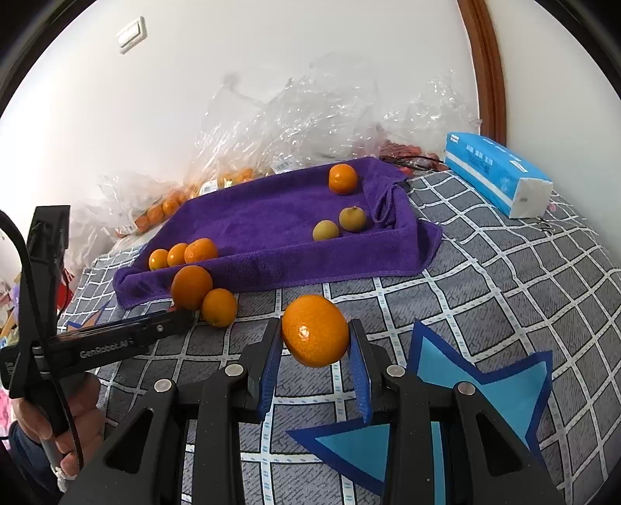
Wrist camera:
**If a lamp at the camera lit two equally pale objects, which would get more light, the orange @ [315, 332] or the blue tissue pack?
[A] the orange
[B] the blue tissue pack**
[A]

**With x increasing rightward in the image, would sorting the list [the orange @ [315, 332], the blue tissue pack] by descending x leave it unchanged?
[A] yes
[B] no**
[B]

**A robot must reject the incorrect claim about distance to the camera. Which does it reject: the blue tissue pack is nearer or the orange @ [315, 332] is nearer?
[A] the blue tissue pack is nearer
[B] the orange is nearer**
[A]

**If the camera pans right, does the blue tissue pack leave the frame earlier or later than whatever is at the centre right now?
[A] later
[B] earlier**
[A]

